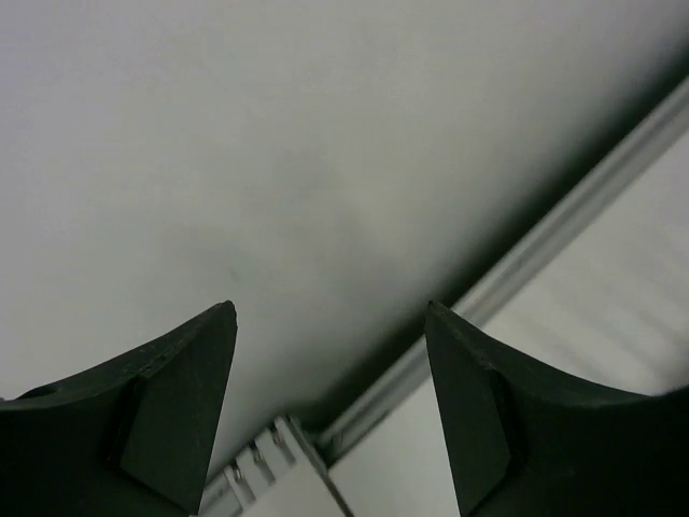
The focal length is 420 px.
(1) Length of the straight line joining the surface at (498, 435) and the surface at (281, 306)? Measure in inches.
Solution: 11.6 inches or so.
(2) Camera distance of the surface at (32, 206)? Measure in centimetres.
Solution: Close to 19.7 centimetres.
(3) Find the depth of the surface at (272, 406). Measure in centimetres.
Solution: Around 45.4 centimetres.
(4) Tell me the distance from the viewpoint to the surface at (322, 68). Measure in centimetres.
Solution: Roughly 22.9 centimetres from the viewpoint.
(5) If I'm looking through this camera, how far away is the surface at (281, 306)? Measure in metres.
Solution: Approximately 0.360 metres.
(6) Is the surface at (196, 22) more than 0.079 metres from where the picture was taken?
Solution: Yes.
